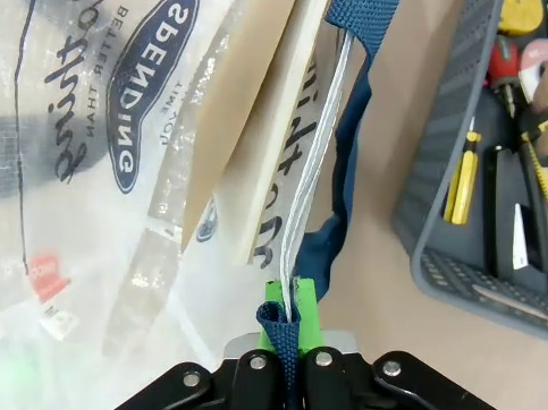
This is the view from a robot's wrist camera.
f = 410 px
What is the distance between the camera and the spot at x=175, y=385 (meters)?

Maybe 0.090 m.

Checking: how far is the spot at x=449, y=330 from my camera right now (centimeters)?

I'd estimate 38.0 cm.

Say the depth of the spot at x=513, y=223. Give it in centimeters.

The depth is 34.3 cm.

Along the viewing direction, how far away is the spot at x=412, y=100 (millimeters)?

344 mm, roughly.

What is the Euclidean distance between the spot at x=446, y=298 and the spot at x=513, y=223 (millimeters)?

Roughly 161 mm.

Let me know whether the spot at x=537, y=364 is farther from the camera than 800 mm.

No

